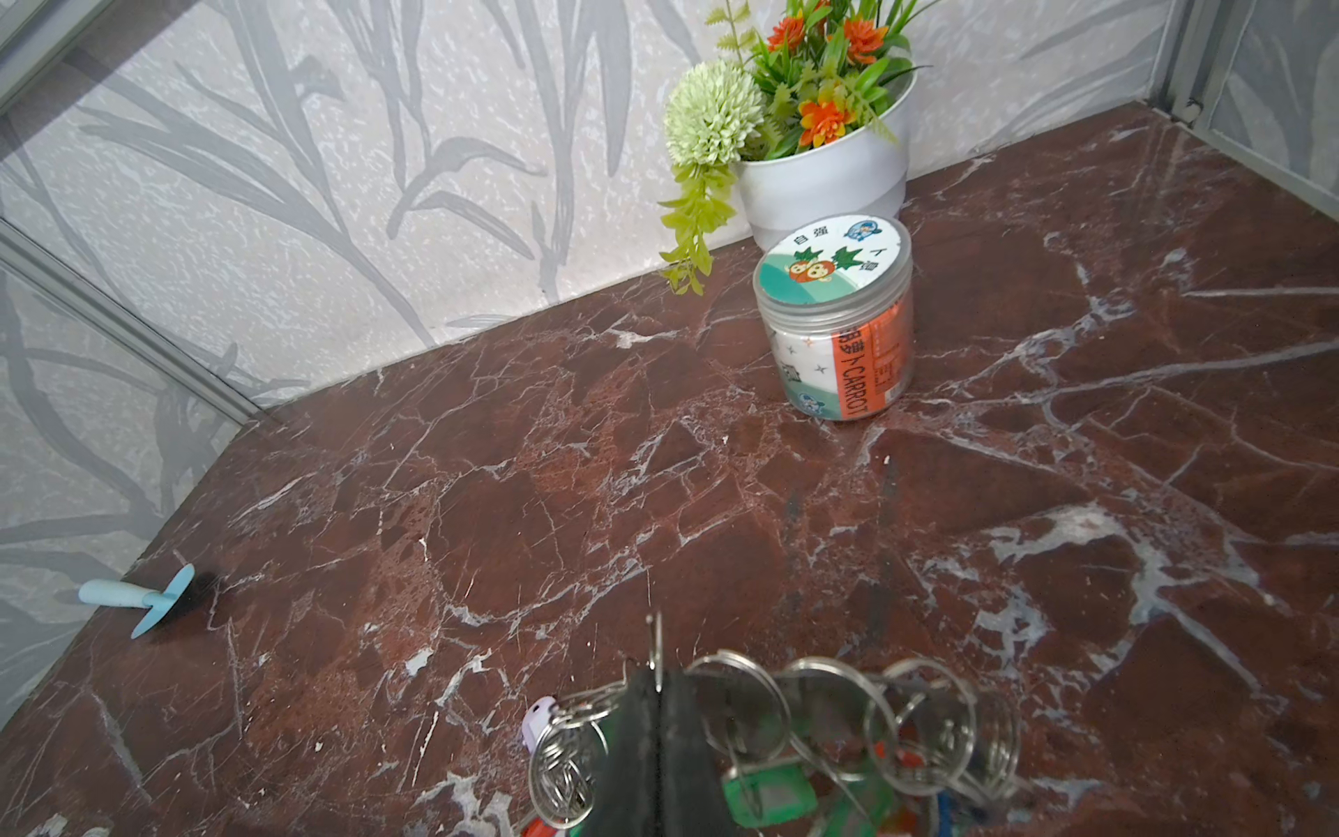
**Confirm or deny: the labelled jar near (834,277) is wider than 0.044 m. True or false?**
true

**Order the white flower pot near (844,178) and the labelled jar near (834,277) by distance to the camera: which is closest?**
labelled jar

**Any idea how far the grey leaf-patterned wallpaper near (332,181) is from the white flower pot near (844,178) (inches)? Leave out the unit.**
21.1

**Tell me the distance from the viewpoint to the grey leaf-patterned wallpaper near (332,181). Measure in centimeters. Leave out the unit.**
52.2

